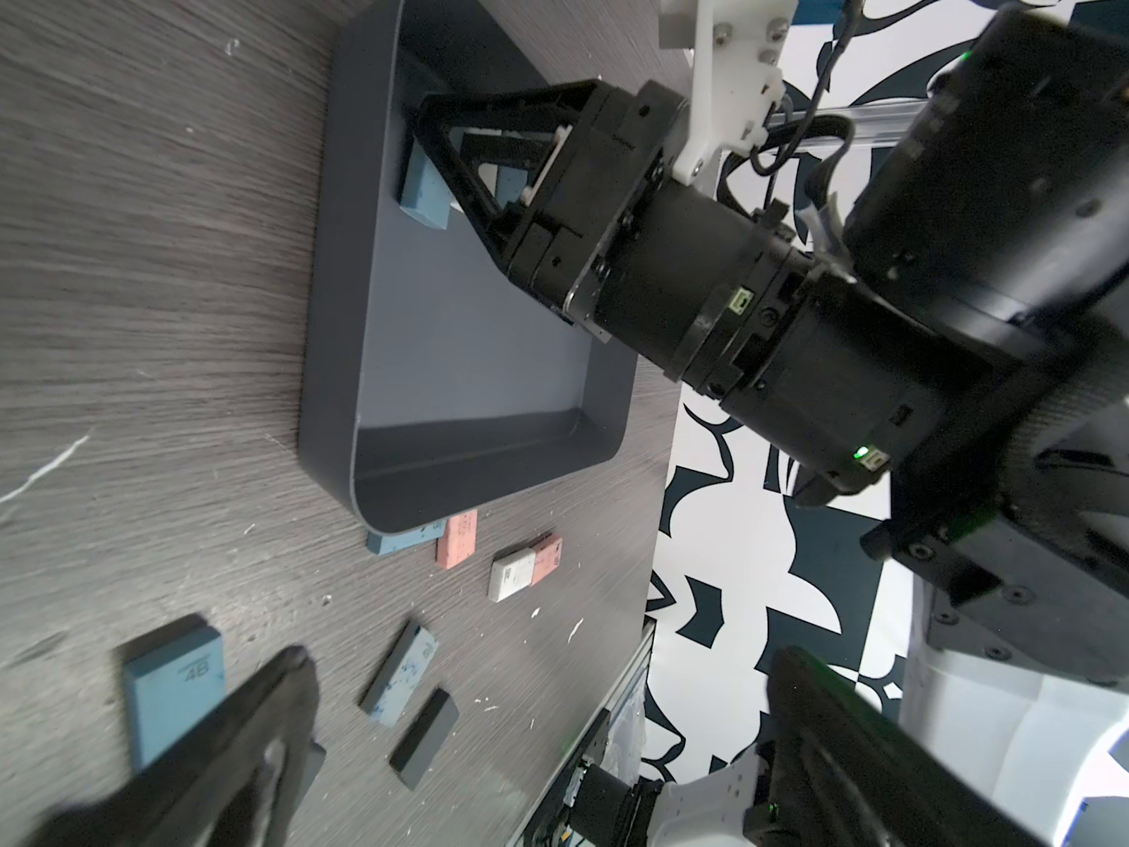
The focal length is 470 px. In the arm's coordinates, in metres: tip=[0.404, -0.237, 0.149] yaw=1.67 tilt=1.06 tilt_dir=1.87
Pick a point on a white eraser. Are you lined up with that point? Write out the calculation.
White eraser: pixel (514, 569)
Spot straight below the gripper: (198, 511)
Gap right in the picture ≈ 0.178 m
Gap up in the picture ≈ -0.123 m
Picture right, in the arm's axes = (cos(yaw), sin(yaw)) = (cos(1.67), sin(1.67)) = (-0.099, 0.995)
Picture up, in the arm's axes = (-sin(yaw), cos(yaw)) = (-0.995, -0.099)
Move = gap right * picture right + gap up * picture up = 0.178 * (-0.099, 0.995) + (-0.123) * (-0.995, -0.099) = (0.105, 0.189) m
Target = tip + move = (0.404, -0.237) + (0.105, 0.189) = (0.509, -0.048) m
Length of the move = sqrt(0.105^2 + 0.189^2) = 0.216 m
Lined up (within 0.02 m)? 0.216 >= 0.02, so no
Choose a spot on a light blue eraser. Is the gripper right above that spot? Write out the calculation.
Light blue eraser: pixel (410, 657)
Spot straight below the gripper: (198, 511)
Gap right in the picture ≈ 0.079 m
Gap up in the picture ≈ -0.116 m
Picture right, in the arm's axes = (cos(yaw), sin(yaw)) = (cos(1.67), sin(1.67)) = (-0.099, 0.995)
Picture up, in the arm's axes = (-sin(yaw), cos(yaw)) = (-0.995, -0.099)
Move = gap right * picture right + gap up * picture up = 0.079 * (-0.099, 0.995) + (-0.116) * (-0.995, -0.099) = (0.108, 0.090) m
Target = tip + move = (0.404, -0.237) + (0.108, 0.090) = (0.512, -0.147) m
Length of the move = sqrt(0.108^2 + 0.090^2) = 0.141 m
Lined up (within 0.02 m)? 0.141 >= 0.02, so no
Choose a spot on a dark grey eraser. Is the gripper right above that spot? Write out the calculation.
Dark grey eraser: pixel (433, 725)
Spot straight below the gripper: (198, 511)
Gap right in the picture ≈ 0.093 m
Gap up in the picture ≈ -0.175 m
Picture right, in the arm's axes = (cos(yaw), sin(yaw)) = (cos(1.67), sin(1.67)) = (-0.099, 0.995)
Picture up, in the arm's axes = (-sin(yaw), cos(yaw)) = (-0.995, -0.099)
Move = gap right * picture right + gap up * picture up = 0.093 * (-0.099, 0.995) + (-0.175) * (-0.995, -0.099) = (0.165, 0.110) m
Target = tip + move = (0.404, -0.237) + (0.165, 0.110) = (0.569, -0.127) m
Length of the move = sqrt(0.165^2 + 0.110^2) = 0.198 m
Lined up (within 0.02 m)? 0.198 >= 0.02, so no
